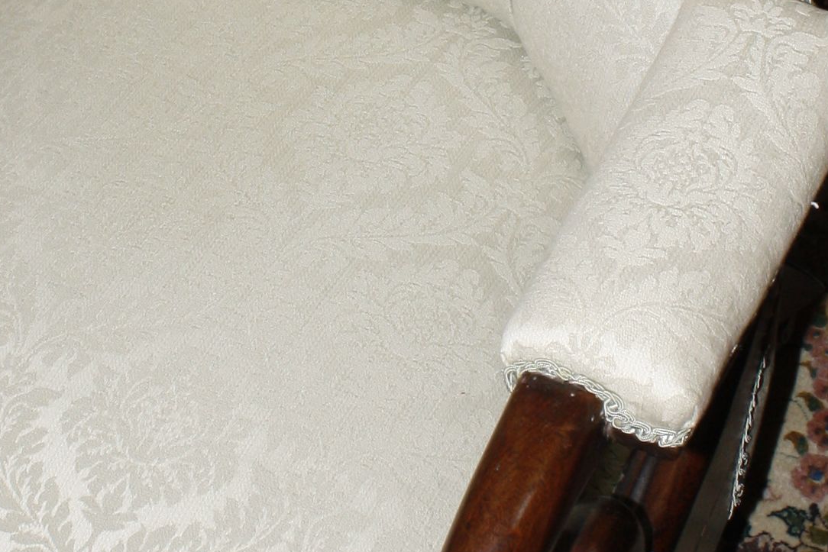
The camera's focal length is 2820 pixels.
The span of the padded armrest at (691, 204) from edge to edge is nine centimetres.
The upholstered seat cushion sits one hundred thirty-nine centimetres from the camera.
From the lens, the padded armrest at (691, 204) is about one hundred twenty-five centimetres away.
